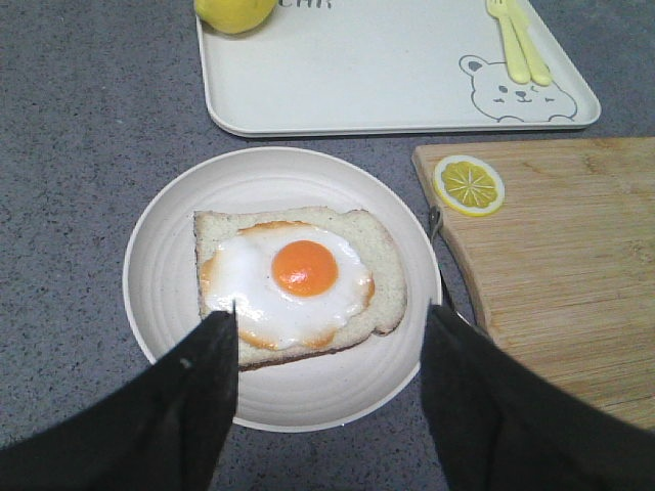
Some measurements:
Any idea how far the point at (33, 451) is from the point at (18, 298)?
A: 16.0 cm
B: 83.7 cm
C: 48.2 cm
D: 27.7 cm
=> D
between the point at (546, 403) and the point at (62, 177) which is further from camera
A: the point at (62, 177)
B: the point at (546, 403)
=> A
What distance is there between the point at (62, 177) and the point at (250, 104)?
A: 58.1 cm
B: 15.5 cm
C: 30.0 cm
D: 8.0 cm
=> B
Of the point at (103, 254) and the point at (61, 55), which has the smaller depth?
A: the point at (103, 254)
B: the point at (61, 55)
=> A
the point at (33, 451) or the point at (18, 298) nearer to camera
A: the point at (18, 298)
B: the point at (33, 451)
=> B
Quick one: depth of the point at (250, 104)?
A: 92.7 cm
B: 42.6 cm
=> B
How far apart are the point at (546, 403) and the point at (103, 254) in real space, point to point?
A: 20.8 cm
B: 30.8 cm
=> B
